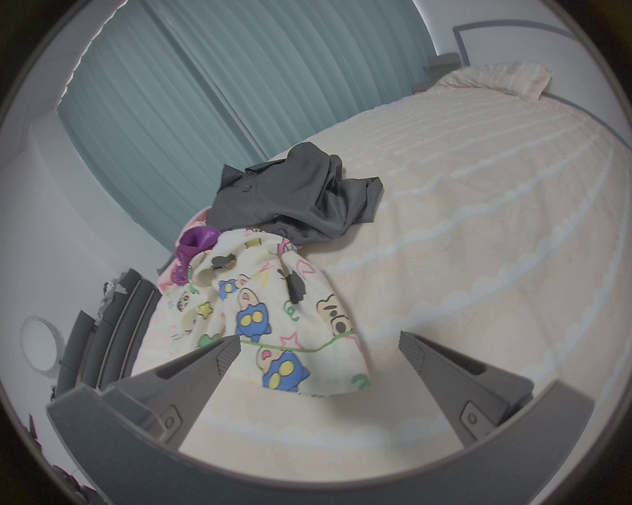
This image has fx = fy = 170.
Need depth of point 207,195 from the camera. About 53.8 in
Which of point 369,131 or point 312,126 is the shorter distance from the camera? Point 369,131
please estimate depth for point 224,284 About 7.7 in
